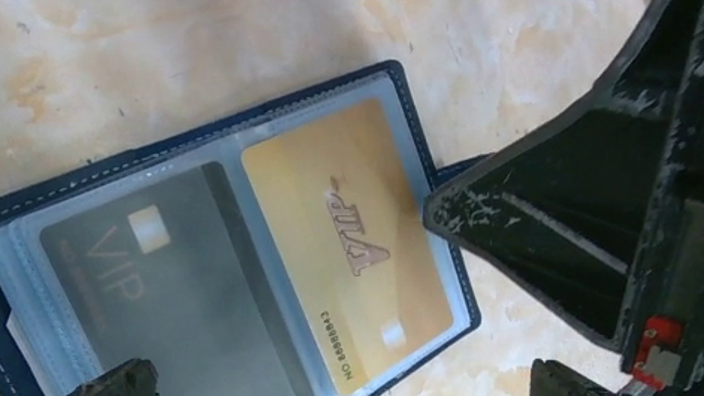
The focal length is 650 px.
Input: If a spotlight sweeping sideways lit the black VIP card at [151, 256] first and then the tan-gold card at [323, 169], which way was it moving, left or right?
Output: Right.
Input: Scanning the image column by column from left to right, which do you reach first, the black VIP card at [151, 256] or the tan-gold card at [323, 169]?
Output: The black VIP card.
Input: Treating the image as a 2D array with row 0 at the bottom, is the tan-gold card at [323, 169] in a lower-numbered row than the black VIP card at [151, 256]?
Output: No.
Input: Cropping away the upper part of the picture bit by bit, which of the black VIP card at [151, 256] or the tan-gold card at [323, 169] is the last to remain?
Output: The black VIP card.
